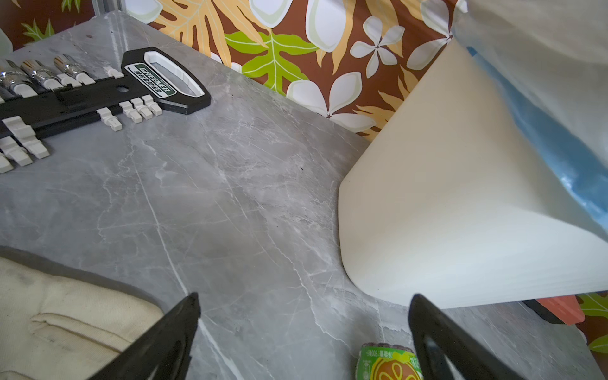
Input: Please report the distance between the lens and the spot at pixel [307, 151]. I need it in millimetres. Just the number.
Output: 406
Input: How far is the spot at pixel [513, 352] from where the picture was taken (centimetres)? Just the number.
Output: 35.7
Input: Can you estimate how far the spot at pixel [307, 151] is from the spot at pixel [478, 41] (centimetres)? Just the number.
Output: 27.8
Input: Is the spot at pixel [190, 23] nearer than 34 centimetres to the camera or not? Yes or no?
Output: no
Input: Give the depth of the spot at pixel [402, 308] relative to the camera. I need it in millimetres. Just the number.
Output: 310
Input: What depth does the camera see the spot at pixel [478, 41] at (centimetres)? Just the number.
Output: 16.0
